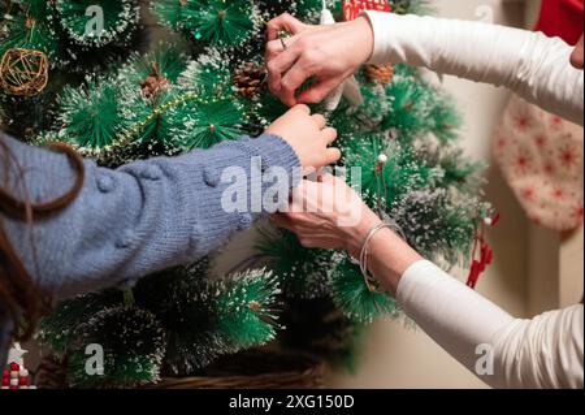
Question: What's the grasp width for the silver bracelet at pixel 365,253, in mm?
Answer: My estimate is 63 millimetres.

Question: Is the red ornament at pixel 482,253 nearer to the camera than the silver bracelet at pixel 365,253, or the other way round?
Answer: It's the silver bracelet.

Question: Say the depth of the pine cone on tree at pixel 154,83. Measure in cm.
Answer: 153.6 centimetres from the camera.

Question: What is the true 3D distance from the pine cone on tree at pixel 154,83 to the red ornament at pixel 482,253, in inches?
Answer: About 24.6 inches, straight-line.

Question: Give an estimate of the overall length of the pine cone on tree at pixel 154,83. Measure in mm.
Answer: Maybe 53 millimetres.

